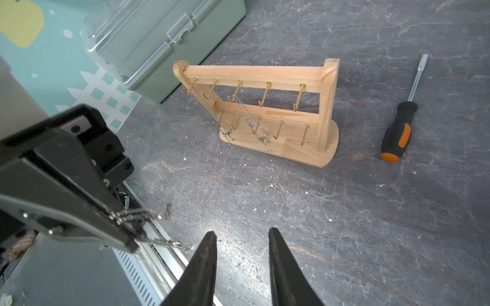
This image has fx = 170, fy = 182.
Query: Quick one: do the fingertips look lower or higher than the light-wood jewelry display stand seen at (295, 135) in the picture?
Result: lower
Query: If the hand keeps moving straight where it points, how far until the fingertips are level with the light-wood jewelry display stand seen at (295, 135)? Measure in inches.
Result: 10.1
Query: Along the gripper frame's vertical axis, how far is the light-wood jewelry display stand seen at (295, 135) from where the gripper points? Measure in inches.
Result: 1.8 down
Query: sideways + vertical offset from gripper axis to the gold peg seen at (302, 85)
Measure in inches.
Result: 2.6 right, 2.4 up
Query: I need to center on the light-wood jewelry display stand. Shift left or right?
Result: right
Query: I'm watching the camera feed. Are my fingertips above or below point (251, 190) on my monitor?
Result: below
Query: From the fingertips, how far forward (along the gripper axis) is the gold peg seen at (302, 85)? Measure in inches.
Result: 5.4
